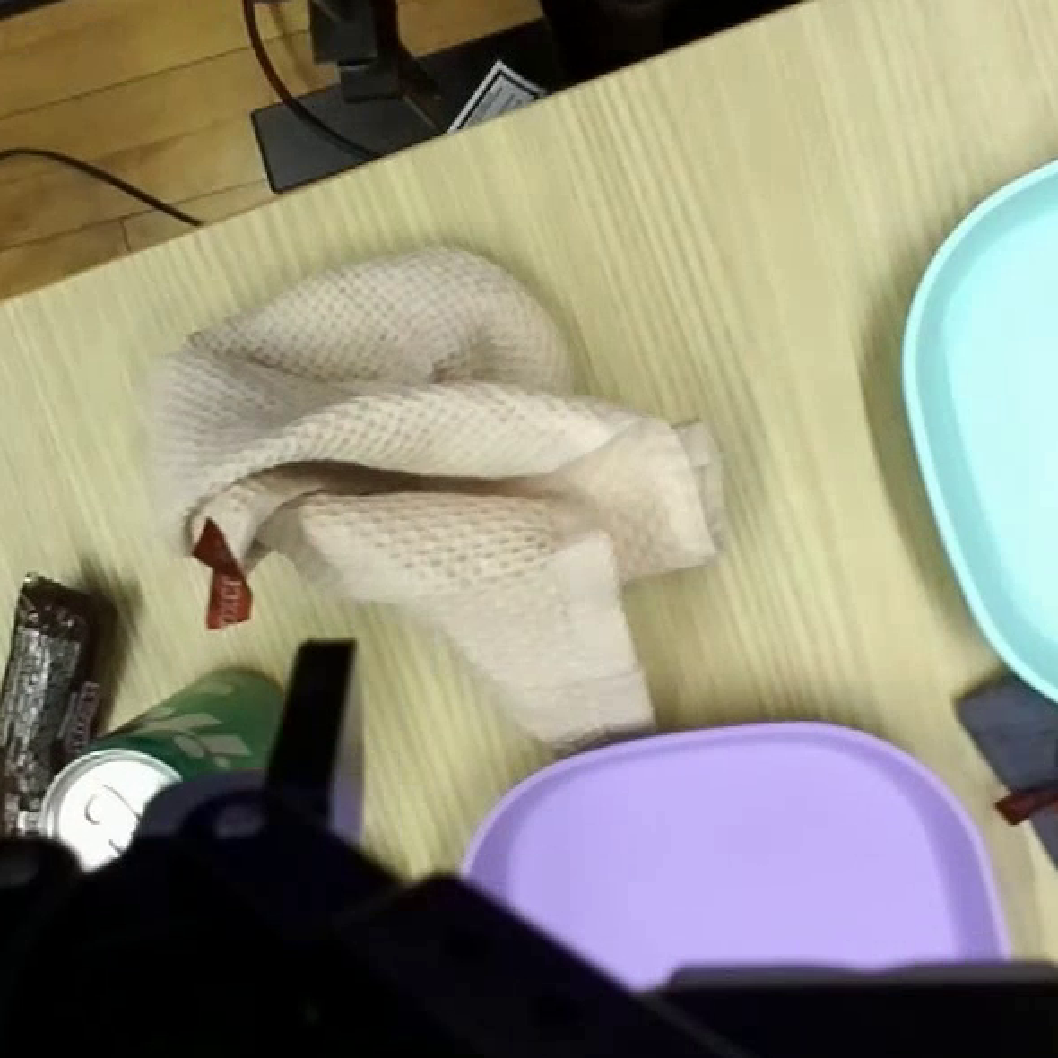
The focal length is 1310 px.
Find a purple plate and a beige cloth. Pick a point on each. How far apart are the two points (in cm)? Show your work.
Purple plate: at (743, 849), depth ≈ 47.1 cm
Beige cloth: at (458, 427), depth ≈ 38.8 cm
Difference in the image plane ≈ 17.7 cm
Depth difference = 47.1 - 38.8 = 8.3 cm
Distance = sqrt(difference in the image plane^2 + depth difference^2) = sqrt(17.7^2 + 8.3^2) = 19.5 cm
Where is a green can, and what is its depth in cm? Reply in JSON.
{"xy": [187, 736], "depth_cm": 40.8}
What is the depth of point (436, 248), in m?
0.444
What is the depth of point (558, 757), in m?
0.479
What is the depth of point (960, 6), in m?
0.426
